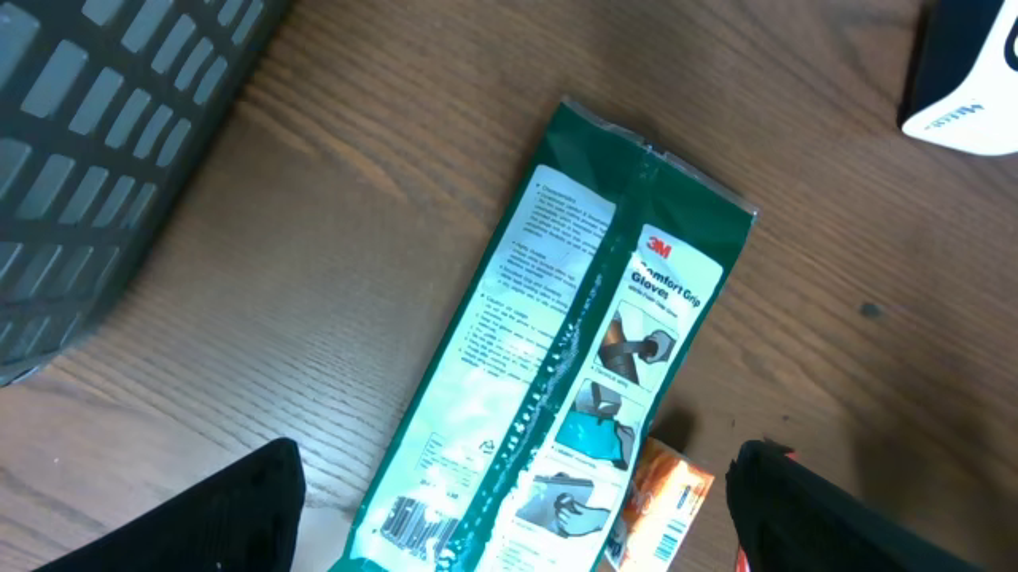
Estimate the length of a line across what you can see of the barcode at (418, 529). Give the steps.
Real size ~ 3.5 cm
Edges: (388, 514), (445, 542)
Size in the image = sqrt((445 - 388)**2 + (542 - 514)**2) = 64 px
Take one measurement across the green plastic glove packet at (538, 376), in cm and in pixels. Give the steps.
Real size ~ 12.9 cm
Edges: (446, 332), (646, 429)
Size in the image = sqrt((646 - 446)**2 + (429 - 332)**2) = 222 px
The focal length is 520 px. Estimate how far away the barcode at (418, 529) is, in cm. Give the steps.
Depth = focal length * real size / size in the image = 520 * 3.5 / 64 = 28.4 cm
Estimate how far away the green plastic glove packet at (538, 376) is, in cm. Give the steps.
Depth = focal length * real size / size in the image = 520 * 12.9 / 222 = 30.2 cm
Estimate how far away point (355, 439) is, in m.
0.315
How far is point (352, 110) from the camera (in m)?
0.316
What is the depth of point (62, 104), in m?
0.173
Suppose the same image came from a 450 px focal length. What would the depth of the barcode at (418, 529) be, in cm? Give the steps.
Depth = focal length * real size / size in the image = 450 * 3.5 / 64 = 24.6 cm
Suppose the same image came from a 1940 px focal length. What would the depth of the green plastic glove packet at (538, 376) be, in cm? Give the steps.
Depth = focal length * real size / size in the image = 1940 * 12.9 / 222 = 112.7 cm
